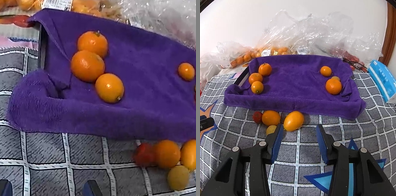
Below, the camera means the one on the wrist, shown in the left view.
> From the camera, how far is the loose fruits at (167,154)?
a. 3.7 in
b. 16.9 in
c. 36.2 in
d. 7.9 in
d
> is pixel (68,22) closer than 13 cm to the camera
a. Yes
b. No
b
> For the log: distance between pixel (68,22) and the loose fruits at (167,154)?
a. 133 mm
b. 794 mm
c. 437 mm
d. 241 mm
d
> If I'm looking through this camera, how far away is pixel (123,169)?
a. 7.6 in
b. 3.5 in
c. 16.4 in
a
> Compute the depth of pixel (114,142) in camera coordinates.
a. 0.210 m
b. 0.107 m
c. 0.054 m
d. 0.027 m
a
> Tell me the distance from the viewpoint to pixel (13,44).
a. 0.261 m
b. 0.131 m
a
